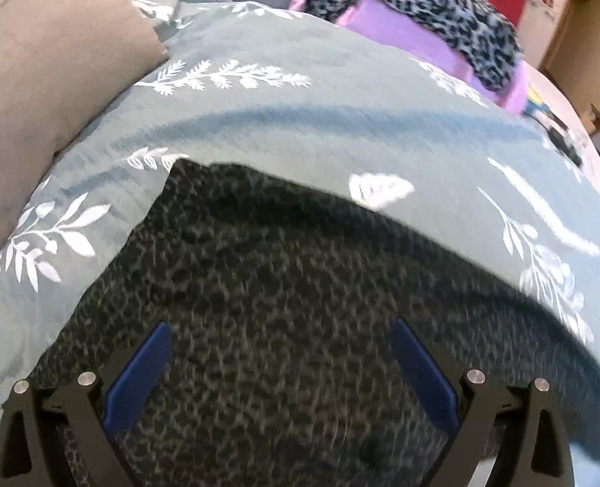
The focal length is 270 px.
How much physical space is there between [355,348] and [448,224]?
0.530 feet

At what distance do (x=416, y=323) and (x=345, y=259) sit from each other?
0.08 metres

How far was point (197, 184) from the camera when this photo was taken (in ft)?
0.64

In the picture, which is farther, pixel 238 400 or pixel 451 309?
pixel 451 309

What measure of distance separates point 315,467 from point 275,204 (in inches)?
7.67

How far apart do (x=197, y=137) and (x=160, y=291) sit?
0.529 feet

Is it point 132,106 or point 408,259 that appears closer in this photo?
point 408,259

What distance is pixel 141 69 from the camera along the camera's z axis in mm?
282

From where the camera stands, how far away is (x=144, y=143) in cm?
23.8

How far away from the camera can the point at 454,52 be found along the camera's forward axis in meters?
0.50

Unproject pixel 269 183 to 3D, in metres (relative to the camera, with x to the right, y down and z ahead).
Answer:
(-0.023, -0.046, 0.202)

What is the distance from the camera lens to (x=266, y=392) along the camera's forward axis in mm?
156

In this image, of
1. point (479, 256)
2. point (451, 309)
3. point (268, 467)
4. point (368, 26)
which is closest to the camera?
point (268, 467)

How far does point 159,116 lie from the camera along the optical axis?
0.839ft

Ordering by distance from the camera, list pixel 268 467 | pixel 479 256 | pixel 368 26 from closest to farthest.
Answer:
pixel 268 467, pixel 479 256, pixel 368 26

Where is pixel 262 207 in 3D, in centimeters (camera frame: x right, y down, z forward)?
(-2.8, -2.7, 20.2)

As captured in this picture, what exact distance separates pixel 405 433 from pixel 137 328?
0.664 feet

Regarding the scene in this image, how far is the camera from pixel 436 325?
19.1cm

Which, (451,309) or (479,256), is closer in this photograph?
(451,309)

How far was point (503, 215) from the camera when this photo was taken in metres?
0.27

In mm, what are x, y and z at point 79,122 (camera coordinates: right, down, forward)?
(-274, -154, 231)

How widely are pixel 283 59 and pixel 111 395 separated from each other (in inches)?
15.65

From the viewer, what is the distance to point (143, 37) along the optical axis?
261 millimetres
